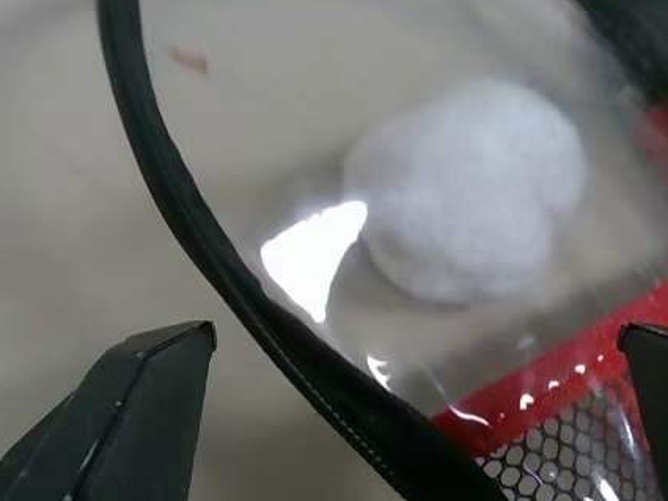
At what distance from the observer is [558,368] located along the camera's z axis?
0.115 metres

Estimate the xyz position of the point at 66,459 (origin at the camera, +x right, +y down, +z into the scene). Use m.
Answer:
(-0.027, 0.021, 0.062)

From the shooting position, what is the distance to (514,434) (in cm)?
10.6

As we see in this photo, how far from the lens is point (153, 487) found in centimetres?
7.3

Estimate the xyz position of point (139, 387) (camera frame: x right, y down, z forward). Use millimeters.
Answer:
(-23, 16, 72)

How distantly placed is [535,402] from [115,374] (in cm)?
7.3

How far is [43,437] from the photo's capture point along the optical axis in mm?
65

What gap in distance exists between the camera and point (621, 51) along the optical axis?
0.190 meters

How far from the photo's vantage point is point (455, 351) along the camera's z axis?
0.135 metres

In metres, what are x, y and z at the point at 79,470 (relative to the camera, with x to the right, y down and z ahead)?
(-0.025, 0.022, 0.060)

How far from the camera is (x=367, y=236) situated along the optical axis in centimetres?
14.4

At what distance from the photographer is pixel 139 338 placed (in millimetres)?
90

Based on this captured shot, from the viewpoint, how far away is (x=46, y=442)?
0.212 feet
